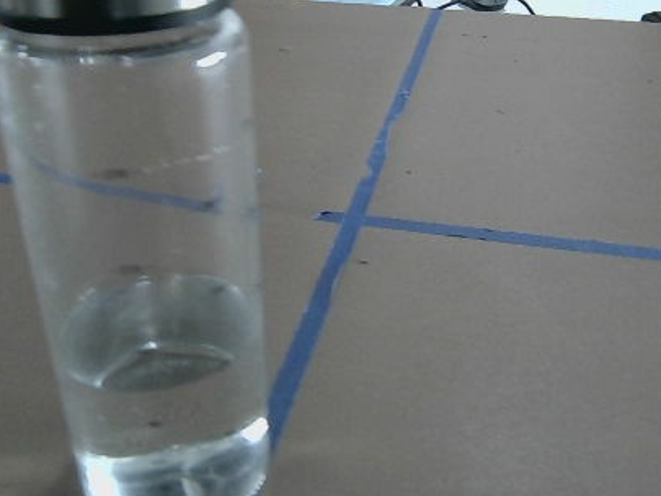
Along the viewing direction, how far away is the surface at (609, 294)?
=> Around 33.3 centimeters
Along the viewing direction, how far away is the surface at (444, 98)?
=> Around 52.2 centimeters
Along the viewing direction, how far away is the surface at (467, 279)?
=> Around 34.1 centimeters
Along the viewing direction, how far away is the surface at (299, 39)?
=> Around 63.2 centimeters
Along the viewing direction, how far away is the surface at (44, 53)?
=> Around 16.2 centimeters
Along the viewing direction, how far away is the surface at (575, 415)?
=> Around 27.2 centimeters
